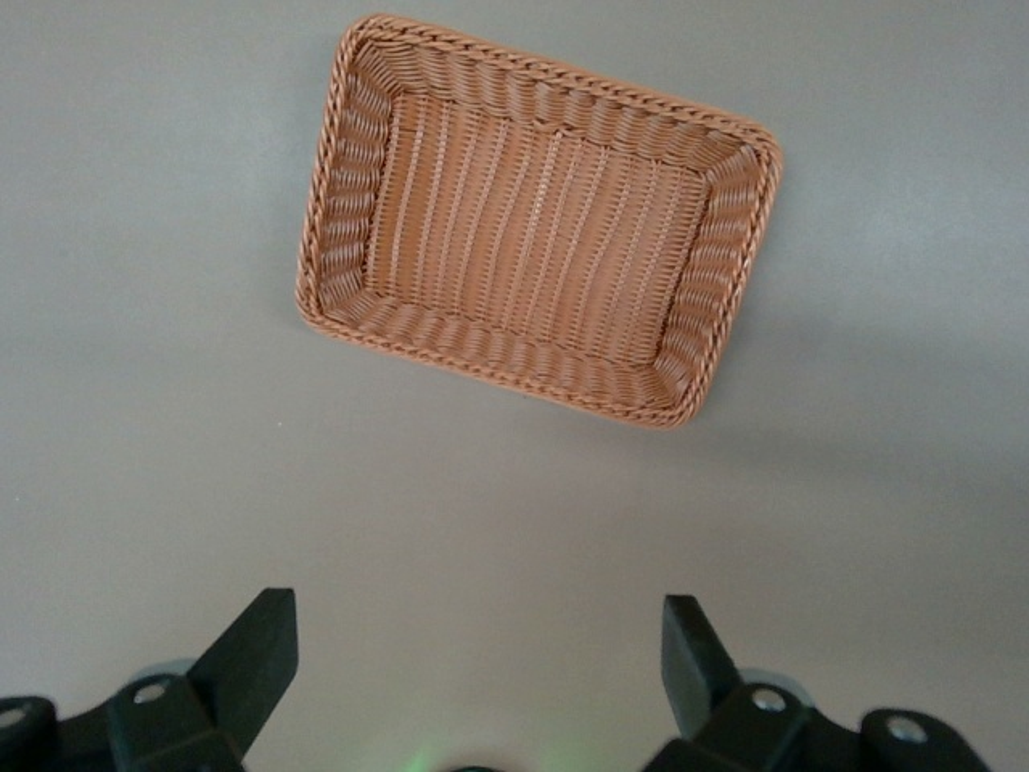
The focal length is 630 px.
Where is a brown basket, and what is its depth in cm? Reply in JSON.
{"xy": [537, 225], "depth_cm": 53.6}
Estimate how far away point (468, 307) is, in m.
0.56
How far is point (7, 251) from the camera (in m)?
0.56
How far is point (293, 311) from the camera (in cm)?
56.7
